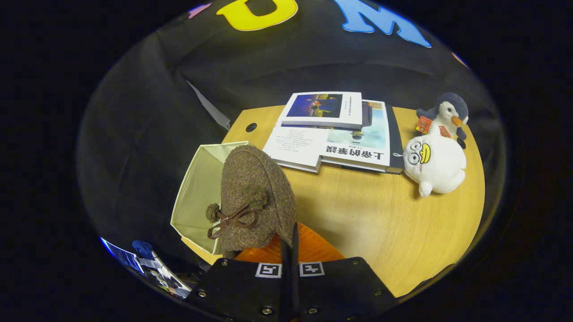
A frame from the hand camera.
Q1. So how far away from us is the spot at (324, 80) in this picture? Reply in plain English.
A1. Estimated at 49.2 cm.

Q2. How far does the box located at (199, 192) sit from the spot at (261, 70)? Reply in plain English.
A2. About 60.8 cm, straight-line.

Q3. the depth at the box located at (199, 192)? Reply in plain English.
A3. Somewhere near 37.2 cm.

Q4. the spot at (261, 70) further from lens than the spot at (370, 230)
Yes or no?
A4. Yes.

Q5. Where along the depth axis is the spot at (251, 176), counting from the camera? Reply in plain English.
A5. I'd say 13.6 cm.

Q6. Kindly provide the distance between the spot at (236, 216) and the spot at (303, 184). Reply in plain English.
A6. About 29.0 cm, straight-line.

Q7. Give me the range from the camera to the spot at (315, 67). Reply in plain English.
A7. Approximately 44.5 cm.

